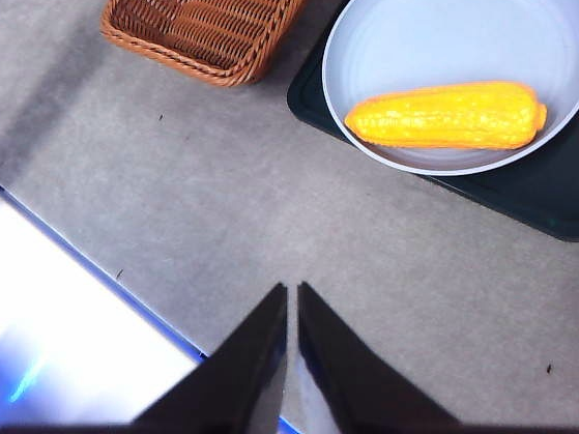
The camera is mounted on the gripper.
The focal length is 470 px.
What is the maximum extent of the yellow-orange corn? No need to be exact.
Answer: 13cm
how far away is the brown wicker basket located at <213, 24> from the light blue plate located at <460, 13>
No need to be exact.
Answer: 23cm
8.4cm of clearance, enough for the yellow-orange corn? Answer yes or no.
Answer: Yes
